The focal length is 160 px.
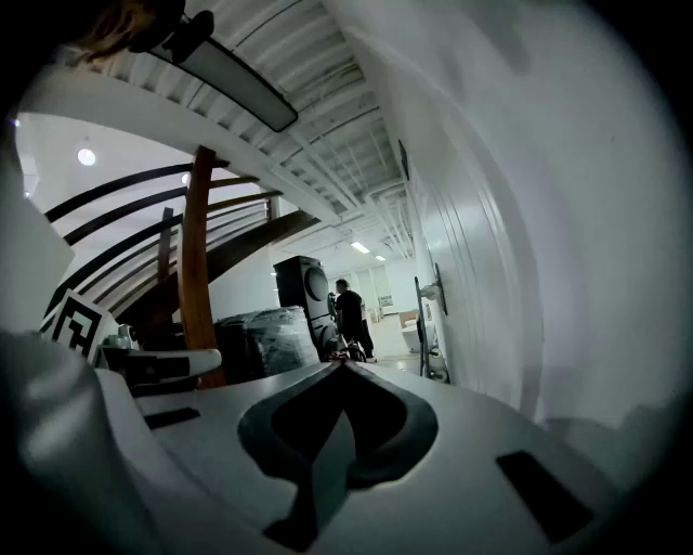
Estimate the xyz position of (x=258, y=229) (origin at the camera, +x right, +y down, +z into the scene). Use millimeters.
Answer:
(-794, -464, 1362)

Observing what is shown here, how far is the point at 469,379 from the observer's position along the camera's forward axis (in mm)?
520

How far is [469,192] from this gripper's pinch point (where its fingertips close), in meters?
0.380

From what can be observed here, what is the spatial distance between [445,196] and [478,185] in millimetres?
229

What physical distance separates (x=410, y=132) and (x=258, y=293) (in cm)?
296.2

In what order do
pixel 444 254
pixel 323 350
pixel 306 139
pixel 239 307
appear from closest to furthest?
pixel 444 254
pixel 306 139
pixel 323 350
pixel 239 307

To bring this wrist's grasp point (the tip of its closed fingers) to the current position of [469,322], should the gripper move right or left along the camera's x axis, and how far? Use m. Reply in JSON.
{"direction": "right", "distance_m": 0.438}

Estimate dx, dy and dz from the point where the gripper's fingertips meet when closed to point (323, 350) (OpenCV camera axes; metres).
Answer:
(-0.267, 0.840, 1.855)

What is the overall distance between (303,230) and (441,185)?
260.4cm

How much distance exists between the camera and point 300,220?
2.006 meters

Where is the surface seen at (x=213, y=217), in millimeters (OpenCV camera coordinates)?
(-2070, -989, 2087)

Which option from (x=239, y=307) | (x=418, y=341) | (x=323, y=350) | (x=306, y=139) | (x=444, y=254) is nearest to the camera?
(x=444, y=254)

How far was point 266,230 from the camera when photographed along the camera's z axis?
145.4cm

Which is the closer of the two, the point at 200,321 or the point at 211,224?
the point at 200,321

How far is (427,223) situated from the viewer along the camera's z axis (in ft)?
2.836

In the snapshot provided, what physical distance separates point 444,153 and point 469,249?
24.8 centimetres

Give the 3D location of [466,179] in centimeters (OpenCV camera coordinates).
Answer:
(24.2, -20.1, 25.2)

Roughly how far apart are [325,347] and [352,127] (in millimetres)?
2335

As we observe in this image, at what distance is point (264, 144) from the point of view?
1182 millimetres

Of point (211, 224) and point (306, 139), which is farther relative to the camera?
point (211, 224)

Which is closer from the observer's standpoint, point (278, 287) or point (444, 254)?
point (444, 254)

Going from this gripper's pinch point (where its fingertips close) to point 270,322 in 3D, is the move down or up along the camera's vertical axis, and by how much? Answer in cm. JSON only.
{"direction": "down", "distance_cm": 26.9}

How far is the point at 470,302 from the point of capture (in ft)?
1.435

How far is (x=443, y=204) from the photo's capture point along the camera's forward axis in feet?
1.515

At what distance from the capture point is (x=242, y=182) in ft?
3.876

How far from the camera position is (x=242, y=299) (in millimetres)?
2381

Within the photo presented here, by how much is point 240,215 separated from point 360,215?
213.6 centimetres
